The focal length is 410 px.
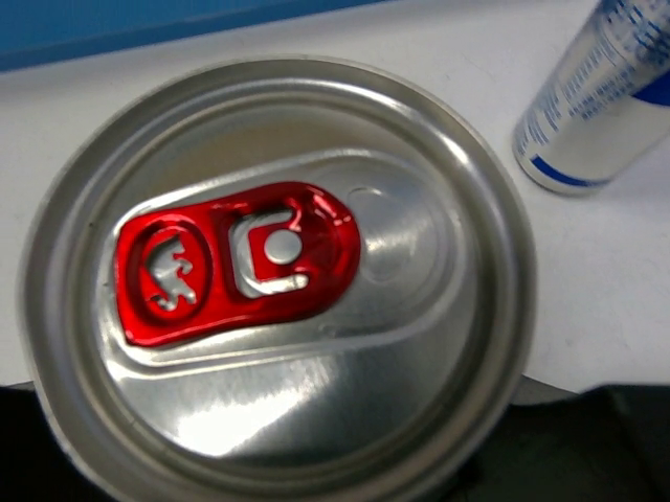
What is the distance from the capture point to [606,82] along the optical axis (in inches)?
5.55

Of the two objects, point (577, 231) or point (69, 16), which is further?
point (69, 16)

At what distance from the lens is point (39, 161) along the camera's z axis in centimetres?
20.6

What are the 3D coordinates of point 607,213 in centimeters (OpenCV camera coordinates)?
(13.3, -1.9, 19.6)

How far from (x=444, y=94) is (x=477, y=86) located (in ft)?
0.065

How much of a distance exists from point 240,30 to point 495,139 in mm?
156

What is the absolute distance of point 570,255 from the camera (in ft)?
0.619

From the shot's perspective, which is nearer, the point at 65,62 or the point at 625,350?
the point at 625,350

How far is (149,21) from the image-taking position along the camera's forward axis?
226mm

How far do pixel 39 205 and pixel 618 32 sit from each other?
24.8 centimetres

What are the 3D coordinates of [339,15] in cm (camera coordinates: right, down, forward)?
(0.4, -14.0, 23.9)

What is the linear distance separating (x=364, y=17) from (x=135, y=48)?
13.3 cm

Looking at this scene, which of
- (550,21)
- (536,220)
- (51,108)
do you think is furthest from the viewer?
(550,21)

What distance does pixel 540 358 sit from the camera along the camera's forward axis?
0.173 meters

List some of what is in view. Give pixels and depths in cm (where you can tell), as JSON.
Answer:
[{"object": "blue-silver can", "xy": [597, 99], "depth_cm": 14.8}, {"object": "red-tabbed can", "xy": [283, 283]}]

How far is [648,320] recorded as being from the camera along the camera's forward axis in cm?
17.9

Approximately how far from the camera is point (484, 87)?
0.221 meters

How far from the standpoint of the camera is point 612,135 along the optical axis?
6.10 inches
